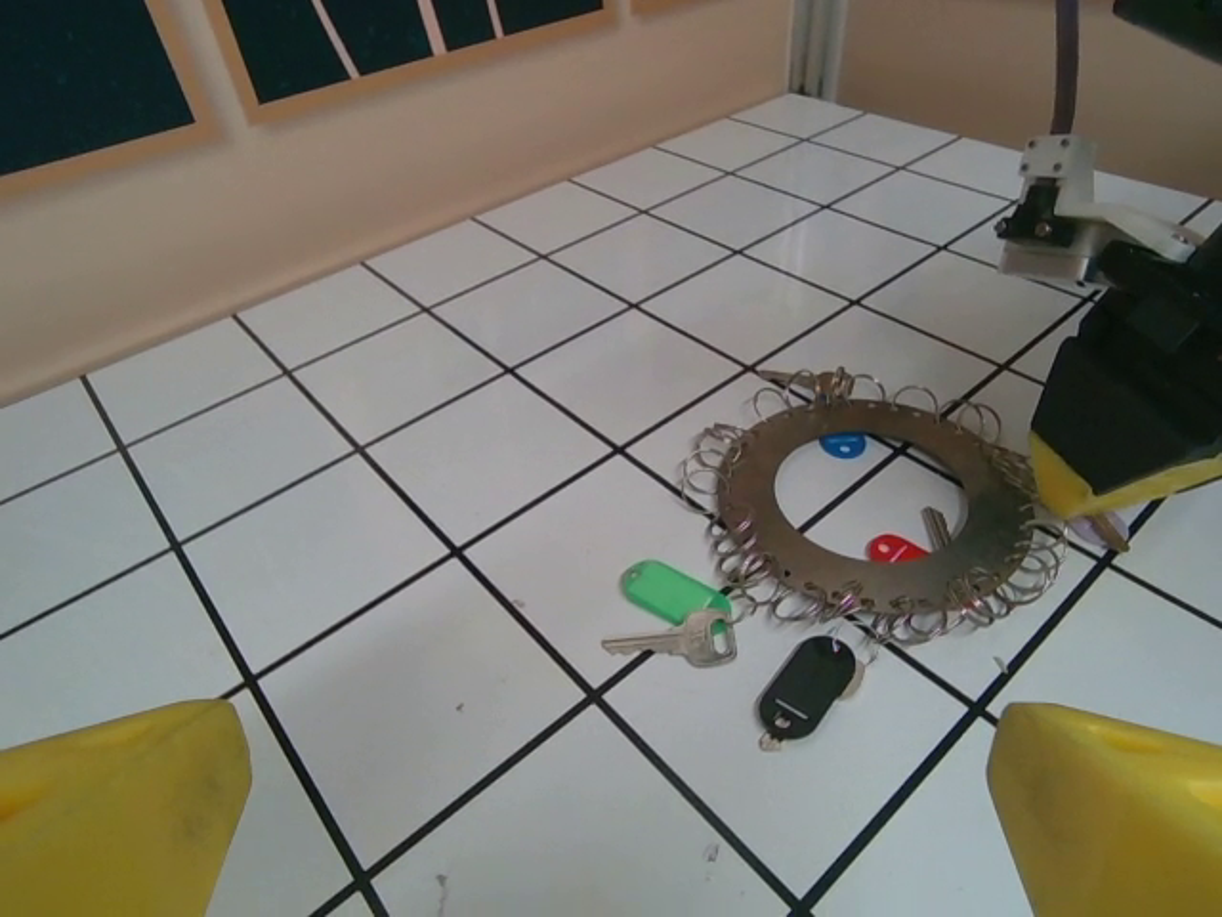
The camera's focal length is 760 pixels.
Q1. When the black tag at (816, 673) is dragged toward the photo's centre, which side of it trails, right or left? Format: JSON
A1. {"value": "right"}

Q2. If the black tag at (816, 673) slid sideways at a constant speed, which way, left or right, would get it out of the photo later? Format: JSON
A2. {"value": "left"}

